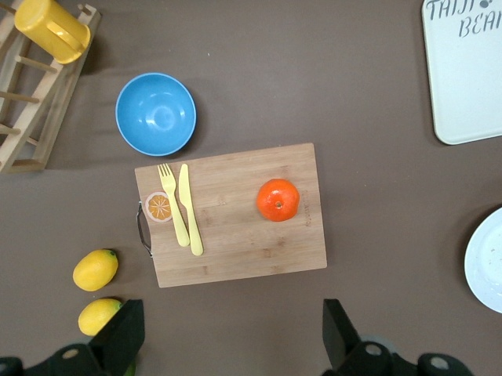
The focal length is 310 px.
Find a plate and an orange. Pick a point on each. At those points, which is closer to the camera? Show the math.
Plate: at (483, 254), depth ≈ 56.3 cm
Orange: at (278, 200), depth ≈ 49.8 cm
Depths: 49.8 < 56.3
Answer: orange
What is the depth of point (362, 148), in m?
0.554
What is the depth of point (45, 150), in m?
0.553
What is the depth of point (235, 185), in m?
0.557
